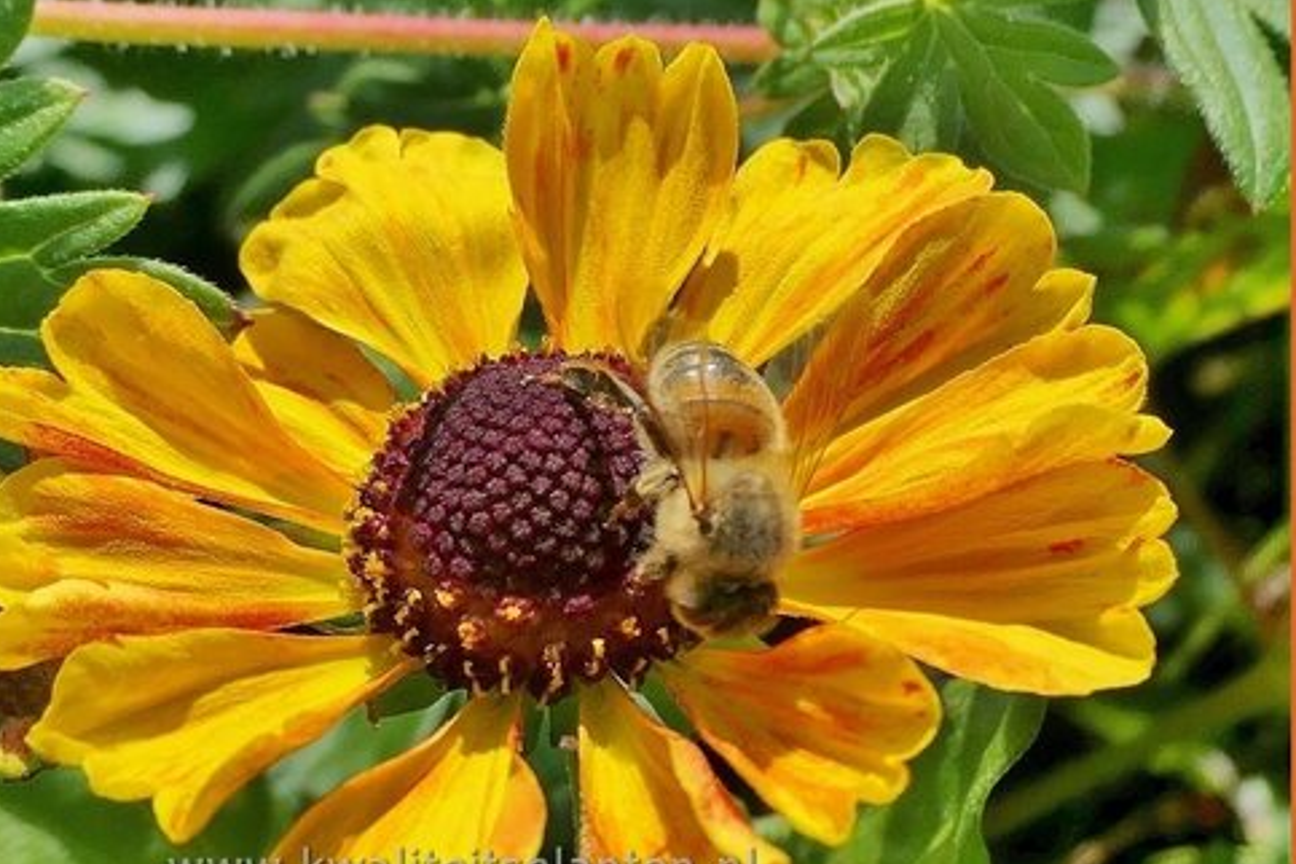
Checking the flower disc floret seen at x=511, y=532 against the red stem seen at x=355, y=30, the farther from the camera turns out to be the red stem.
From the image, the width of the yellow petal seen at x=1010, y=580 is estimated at 0.4 in.
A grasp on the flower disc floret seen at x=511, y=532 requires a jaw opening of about 0.7 in.
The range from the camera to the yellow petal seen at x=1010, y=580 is 6.2 in.
